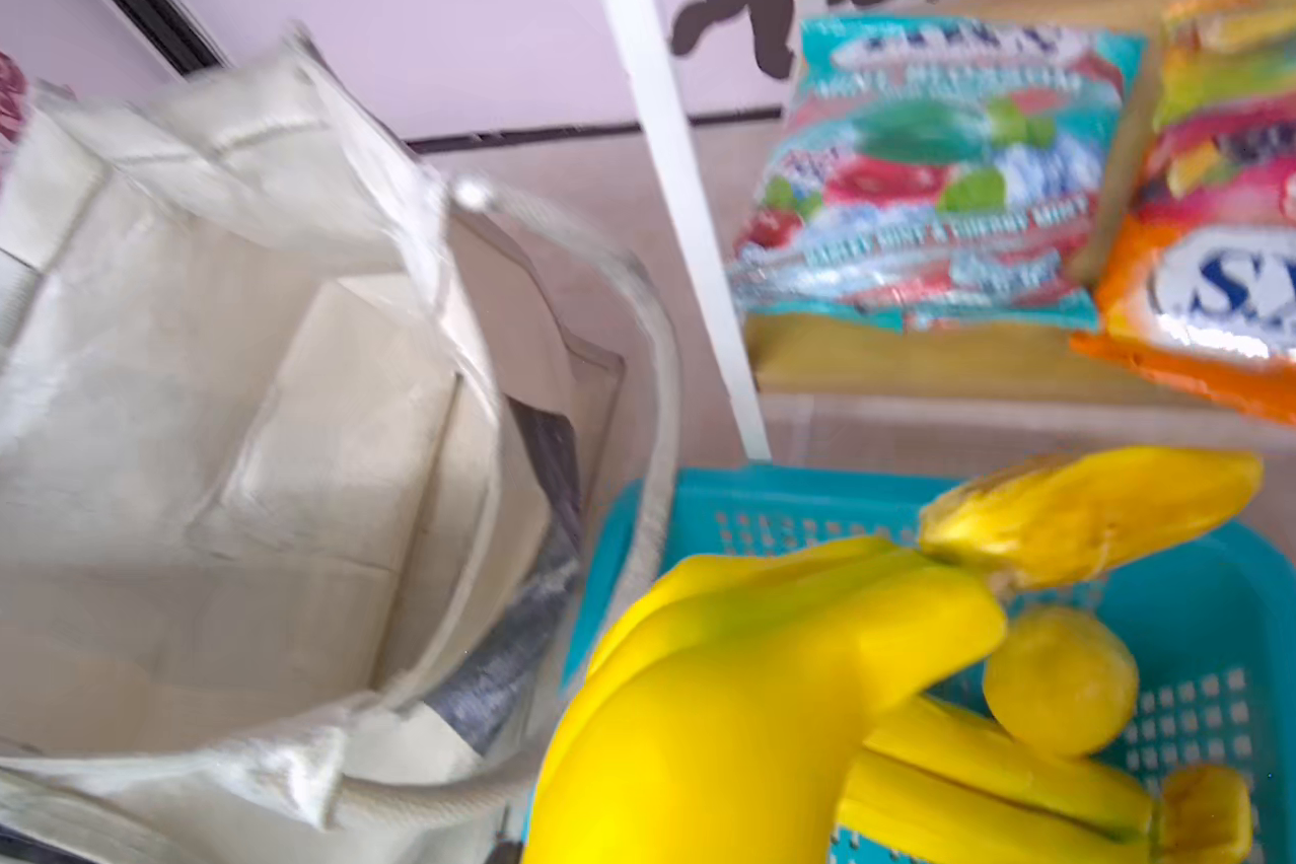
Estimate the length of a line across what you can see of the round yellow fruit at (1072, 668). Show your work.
True span ~ 5.6 cm
Edges: (1024, 744), (1101, 623)
Apparent span = sqrt((1101 - 1024)**2 + (744 - 623)**2) = 143 px
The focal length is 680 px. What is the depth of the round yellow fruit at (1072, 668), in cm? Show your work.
Distance = focal length * true span / apparent span = 680 * 5.6 / 143 = 26.6 cm
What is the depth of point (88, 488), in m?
0.357
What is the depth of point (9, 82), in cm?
59.2
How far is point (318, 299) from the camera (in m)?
0.429
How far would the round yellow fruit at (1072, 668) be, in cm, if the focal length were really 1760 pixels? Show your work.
Distance = focal length * true span / apparent span = 1760 * 5.6 / 143 = 68.9 cm
